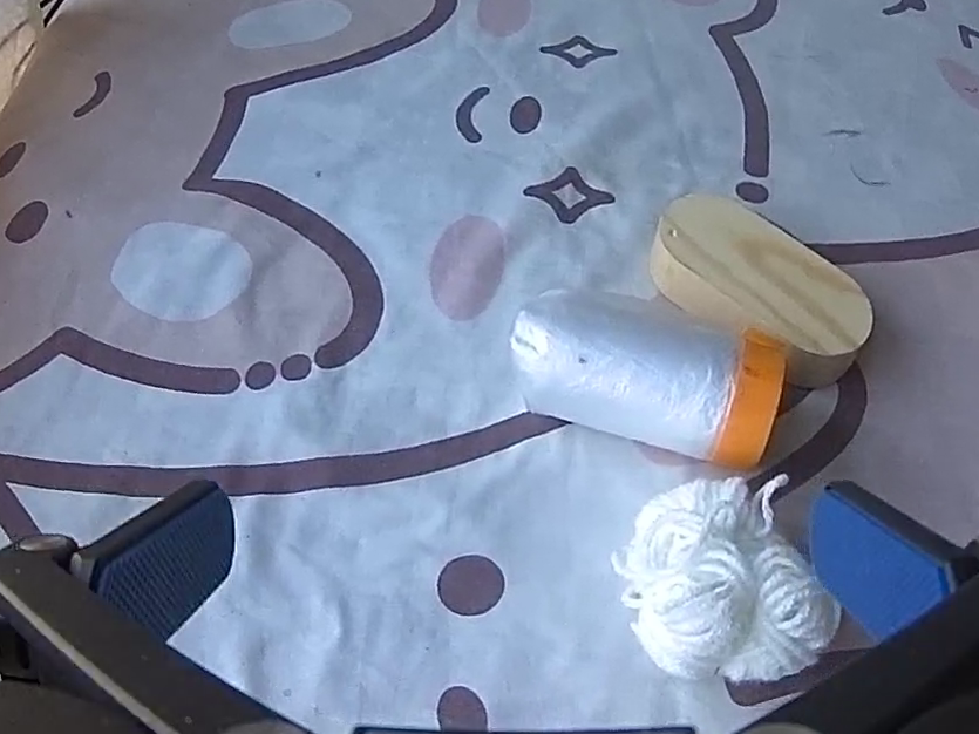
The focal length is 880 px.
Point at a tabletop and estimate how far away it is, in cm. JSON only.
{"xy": [349, 88], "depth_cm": 41.5}
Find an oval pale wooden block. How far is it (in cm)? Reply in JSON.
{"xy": [760, 287], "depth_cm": 32.2}
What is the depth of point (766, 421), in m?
0.275
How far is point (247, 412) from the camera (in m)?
0.312
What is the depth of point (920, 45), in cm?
46.2
